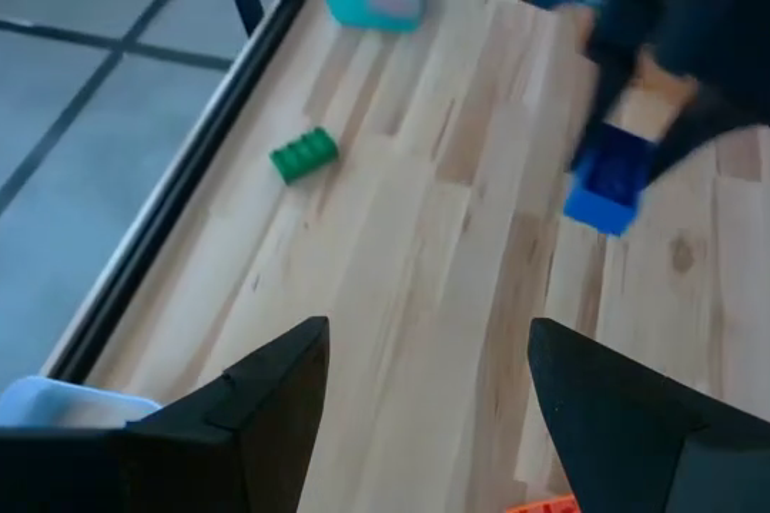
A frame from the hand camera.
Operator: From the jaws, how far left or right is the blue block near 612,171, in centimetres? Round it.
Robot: right: 10 centimetres
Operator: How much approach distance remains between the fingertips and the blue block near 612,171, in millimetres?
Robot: around 150 millimetres
